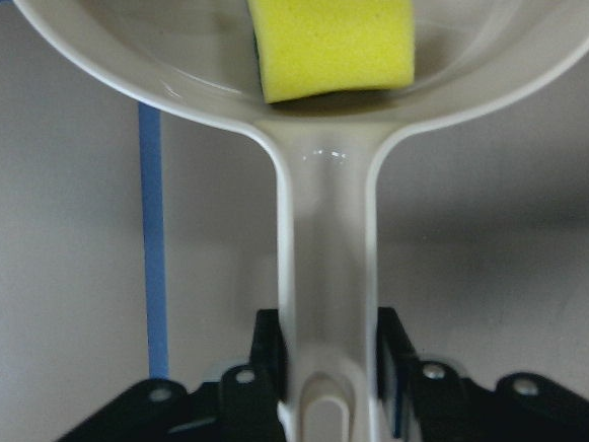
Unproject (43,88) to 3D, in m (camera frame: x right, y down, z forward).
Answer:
(-0.113, -0.060, 0.213)

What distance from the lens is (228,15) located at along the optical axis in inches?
7.68

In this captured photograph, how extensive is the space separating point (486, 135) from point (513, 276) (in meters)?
0.075

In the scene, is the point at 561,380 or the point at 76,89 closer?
the point at 76,89

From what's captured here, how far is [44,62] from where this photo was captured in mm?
210

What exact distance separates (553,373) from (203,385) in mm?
224

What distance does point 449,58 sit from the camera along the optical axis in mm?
199

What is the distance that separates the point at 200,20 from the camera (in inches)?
7.62

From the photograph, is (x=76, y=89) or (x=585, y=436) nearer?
(x=585, y=436)

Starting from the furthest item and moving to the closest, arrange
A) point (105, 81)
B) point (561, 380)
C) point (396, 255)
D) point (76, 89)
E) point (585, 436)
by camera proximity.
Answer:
point (561, 380) > point (396, 255) > point (76, 89) > point (105, 81) > point (585, 436)

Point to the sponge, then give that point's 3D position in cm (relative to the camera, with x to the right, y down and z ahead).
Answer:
(330, 31), at (1.3, -6.8, 17.1)

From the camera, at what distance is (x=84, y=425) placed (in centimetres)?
9.3

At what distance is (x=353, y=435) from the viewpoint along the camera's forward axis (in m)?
0.147

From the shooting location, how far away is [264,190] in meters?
0.228

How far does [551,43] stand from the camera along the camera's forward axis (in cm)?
16.8

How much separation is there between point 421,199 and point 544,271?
0.077 metres

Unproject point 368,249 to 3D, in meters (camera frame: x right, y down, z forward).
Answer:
(0.023, 0.009, 0.151)

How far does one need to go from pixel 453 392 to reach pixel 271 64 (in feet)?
0.416
